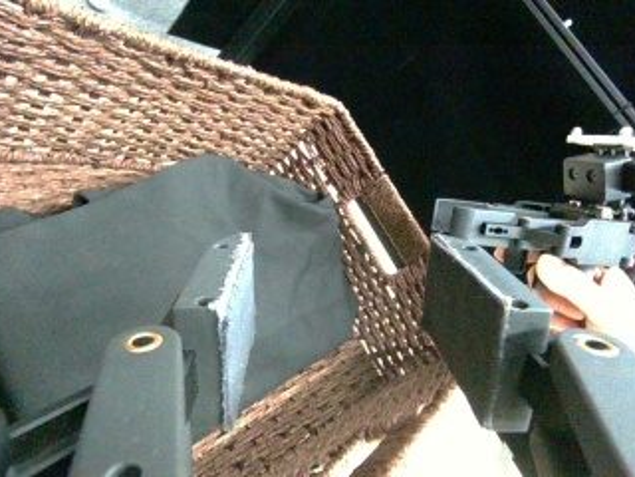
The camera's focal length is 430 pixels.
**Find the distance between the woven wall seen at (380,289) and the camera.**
40.7 cm

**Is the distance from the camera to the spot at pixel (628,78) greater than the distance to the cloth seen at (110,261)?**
yes

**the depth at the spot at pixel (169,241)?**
24.5 cm

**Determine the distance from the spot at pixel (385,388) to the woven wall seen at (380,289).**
8.9 cm

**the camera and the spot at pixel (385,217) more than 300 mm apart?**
yes

